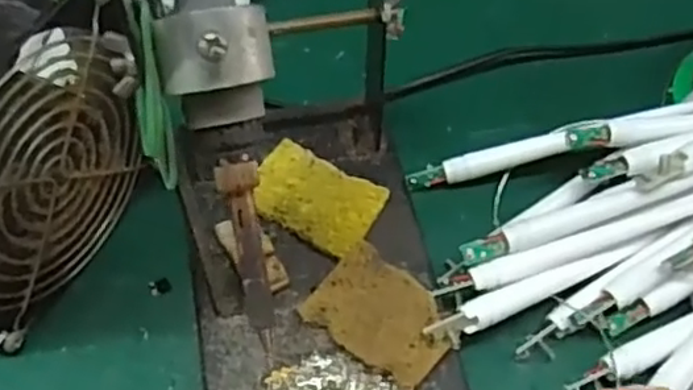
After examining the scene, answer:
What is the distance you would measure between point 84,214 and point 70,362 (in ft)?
0.204

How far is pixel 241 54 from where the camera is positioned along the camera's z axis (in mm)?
200

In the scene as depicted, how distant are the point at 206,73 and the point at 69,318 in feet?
0.579

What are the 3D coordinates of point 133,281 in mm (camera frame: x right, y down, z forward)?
(-94, 38, 338)

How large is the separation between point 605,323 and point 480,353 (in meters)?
0.050

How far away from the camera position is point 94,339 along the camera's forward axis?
32.6 cm

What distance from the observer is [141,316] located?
33.0cm

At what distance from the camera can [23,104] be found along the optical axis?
0.262 meters

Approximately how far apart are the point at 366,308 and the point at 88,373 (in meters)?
0.118

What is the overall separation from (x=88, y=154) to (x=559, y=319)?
7.93 inches

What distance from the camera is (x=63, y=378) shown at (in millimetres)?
314

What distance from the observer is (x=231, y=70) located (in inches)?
7.85

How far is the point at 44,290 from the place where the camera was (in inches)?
12.59

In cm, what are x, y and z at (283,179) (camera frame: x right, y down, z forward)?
(-2.9, -0.7, 34.9)

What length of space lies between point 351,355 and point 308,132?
0.370 ft

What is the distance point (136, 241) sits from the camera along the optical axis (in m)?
0.345

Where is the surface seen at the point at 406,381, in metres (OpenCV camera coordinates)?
(0.022, 0.070, 0.298)

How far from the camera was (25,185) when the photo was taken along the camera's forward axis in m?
0.280
